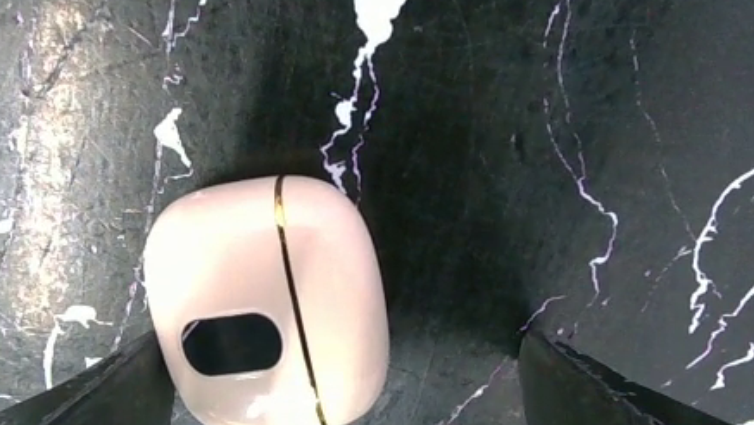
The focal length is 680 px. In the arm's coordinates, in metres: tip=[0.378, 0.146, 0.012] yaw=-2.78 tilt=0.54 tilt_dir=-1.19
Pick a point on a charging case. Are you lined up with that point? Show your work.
Charging case: pixel (266, 308)
Going straight down, the gripper lands at: (342, 342)
Gap right in the picture ≈ -0.012 m
Gap up in the picture ≈ 0.019 m
Picture right, in the arm's axes = (cos(yaw), sin(yaw)) = (cos(-2.78), sin(-2.78)) = (-0.935, -0.354)
Picture up, in the arm's axes = (-sin(yaw), cos(yaw)) = (0.354, -0.935)
Move = gap right × picture right + gap up × picture up = -0.012 × (-0.935, -0.354) + 0.019 × (0.354, -0.935) = (0.018, -0.014) m
New position = tip + move = (0.378, 0.146) + (0.018, -0.014) = (0.396, 0.132) m
Length of the move = √(0.018² + (-0.014)²) = 0.023 m
Lined up (within 0.02 m)? 0.023 ≥ 0.02, so no
